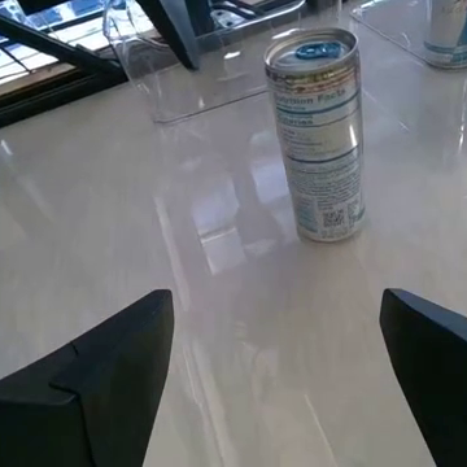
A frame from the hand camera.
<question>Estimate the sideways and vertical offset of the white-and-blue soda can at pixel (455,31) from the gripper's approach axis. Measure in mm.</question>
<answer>198mm right / 98mm up.</answer>
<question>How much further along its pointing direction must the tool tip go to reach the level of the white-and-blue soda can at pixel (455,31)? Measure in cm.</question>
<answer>About 35.8cm.</answer>
